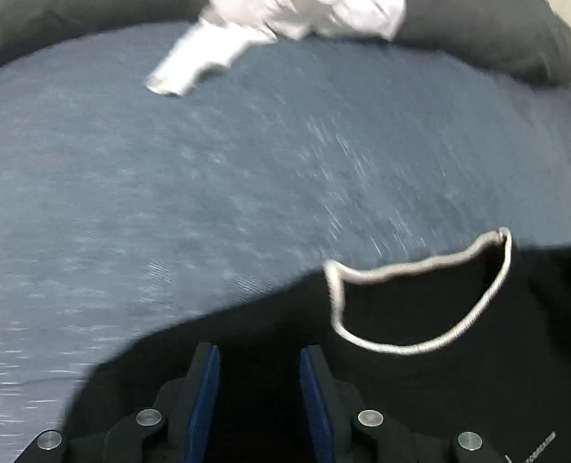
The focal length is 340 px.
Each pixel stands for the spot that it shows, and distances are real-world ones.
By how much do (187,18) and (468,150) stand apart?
41.0cm

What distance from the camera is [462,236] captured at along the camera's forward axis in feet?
0.833

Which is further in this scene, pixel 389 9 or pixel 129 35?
pixel 389 9

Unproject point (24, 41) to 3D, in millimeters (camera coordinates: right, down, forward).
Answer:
(-343, -275, 301)

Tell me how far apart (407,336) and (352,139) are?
7.50 inches

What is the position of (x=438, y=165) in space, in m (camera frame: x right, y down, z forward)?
(0.155, -0.069, 0.313)

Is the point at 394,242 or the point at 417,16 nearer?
the point at 394,242

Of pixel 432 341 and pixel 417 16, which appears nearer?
pixel 432 341

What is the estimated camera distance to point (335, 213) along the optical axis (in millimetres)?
240

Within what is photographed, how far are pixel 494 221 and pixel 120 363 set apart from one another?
32.2 cm

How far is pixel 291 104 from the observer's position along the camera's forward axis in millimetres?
322

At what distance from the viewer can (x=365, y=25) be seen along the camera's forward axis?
453 mm

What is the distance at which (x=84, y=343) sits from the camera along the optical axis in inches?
5.80

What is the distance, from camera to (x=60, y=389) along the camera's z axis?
0.129 m

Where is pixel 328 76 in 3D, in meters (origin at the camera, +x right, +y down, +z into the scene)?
(0.055, -0.191, 0.382)

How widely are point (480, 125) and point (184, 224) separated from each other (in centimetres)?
42.2

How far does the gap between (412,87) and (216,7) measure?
11.40 inches

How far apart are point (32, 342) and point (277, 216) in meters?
0.173

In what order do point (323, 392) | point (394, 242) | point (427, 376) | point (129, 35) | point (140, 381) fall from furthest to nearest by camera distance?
point (129, 35), point (394, 242), point (427, 376), point (140, 381), point (323, 392)

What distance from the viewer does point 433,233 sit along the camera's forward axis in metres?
0.248

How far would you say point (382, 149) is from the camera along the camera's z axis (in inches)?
12.02

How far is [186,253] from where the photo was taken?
195 millimetres

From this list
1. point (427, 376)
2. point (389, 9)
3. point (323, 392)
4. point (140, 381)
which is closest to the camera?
point (323, 392)
